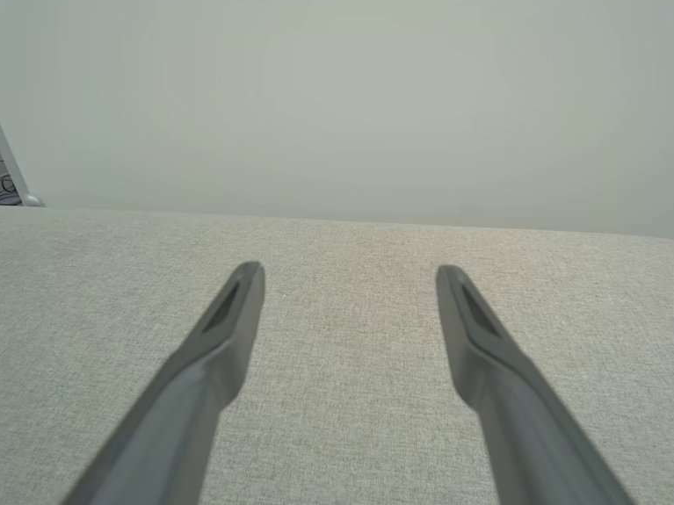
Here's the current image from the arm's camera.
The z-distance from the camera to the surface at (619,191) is 64.5 centimetres.
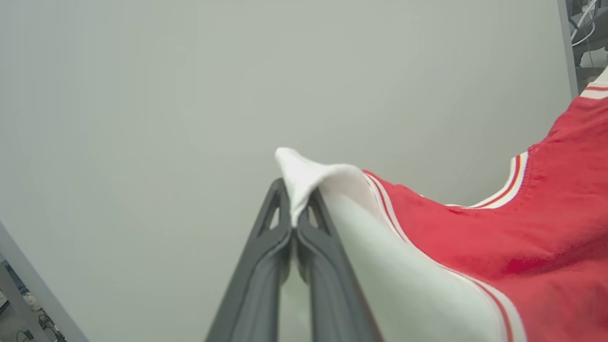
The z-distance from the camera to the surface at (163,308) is 55.8 centimetres.
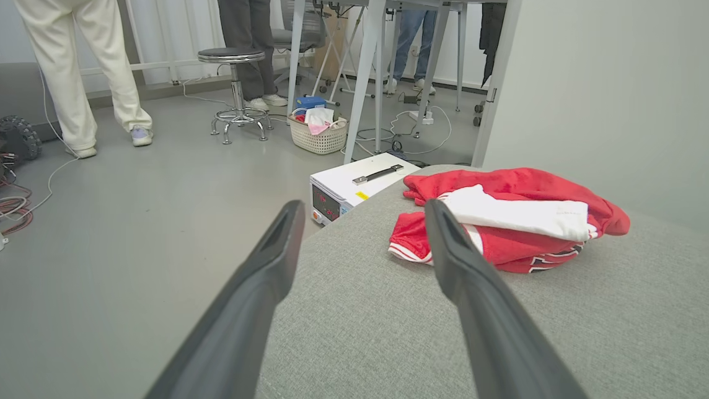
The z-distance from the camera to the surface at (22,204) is 109.1 centimetres.
